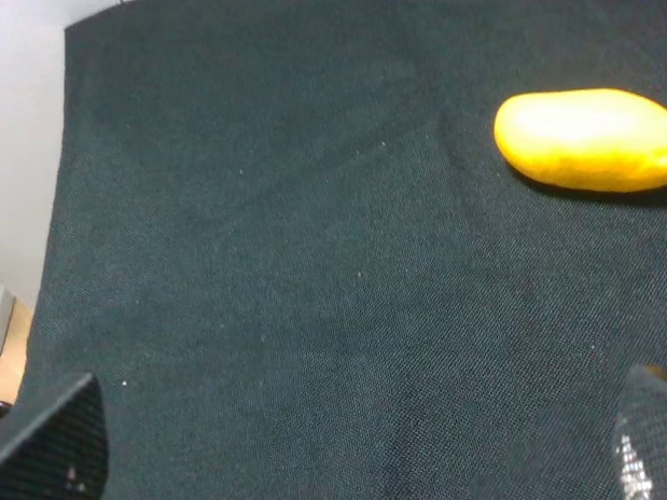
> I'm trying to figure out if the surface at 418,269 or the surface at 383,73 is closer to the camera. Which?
The surface at 418,269 sits closer.
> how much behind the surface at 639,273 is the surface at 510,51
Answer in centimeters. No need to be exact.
My estimate is 12 centimeters.
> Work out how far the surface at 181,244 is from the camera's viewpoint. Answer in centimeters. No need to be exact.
I'd estimate 47 centimeters.
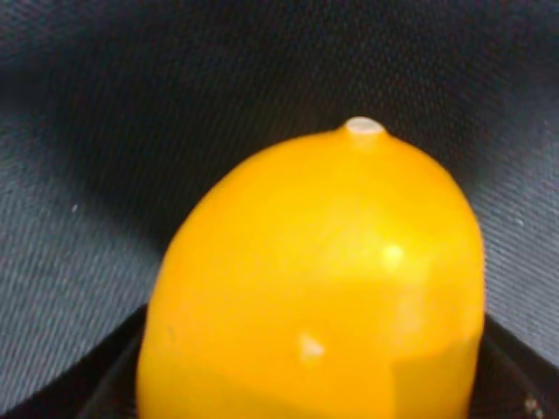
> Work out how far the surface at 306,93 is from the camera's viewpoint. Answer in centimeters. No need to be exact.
I'd estimate 13 centimeters.
